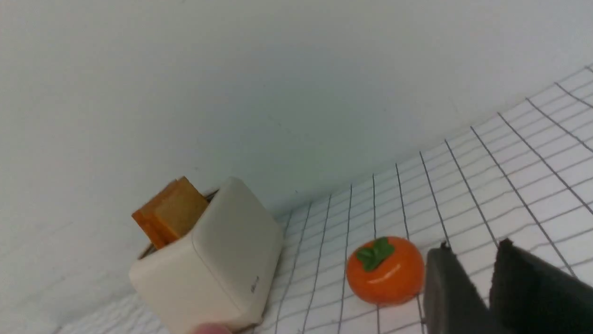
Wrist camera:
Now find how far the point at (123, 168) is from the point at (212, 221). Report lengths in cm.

42.8cm

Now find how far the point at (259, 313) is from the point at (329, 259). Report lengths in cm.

12.9cm

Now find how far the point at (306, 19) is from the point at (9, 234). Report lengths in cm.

88.2cm

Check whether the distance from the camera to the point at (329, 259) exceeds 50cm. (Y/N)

Y

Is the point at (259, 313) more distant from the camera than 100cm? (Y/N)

N

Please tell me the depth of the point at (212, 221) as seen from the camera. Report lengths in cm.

57.4cm

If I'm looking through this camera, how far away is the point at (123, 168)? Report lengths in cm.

91.3cm

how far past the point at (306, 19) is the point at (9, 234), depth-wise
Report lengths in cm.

32.7cm

